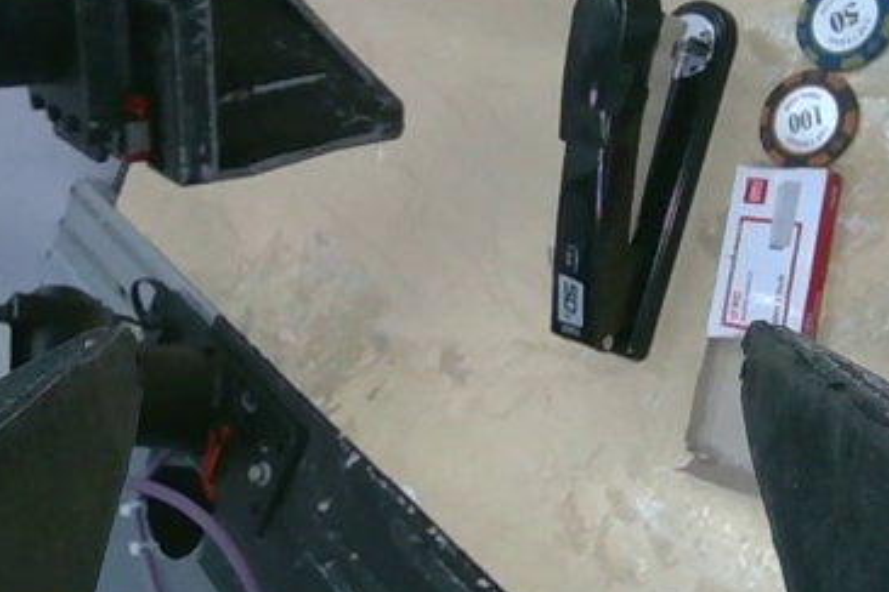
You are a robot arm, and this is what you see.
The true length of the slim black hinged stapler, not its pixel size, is 13.5 centimetres.
